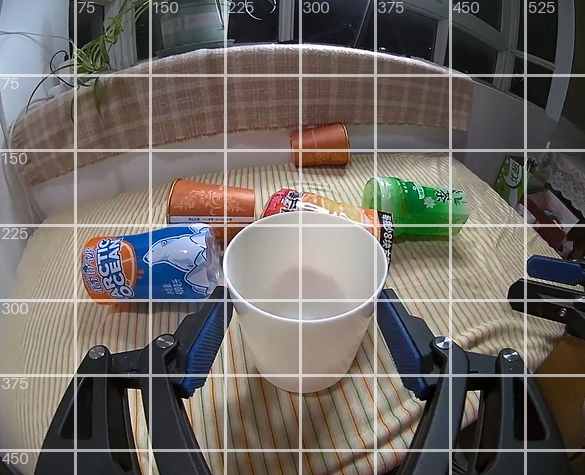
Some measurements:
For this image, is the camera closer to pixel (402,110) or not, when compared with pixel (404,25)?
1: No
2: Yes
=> 2
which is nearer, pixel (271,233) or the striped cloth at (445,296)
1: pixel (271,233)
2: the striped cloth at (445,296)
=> 1
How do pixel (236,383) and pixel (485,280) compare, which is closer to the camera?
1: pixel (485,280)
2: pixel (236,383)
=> 2
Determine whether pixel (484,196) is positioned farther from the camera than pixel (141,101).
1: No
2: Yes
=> 2
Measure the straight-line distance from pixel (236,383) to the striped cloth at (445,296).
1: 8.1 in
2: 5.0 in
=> 1
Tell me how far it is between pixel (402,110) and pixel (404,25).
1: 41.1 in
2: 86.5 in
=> 1
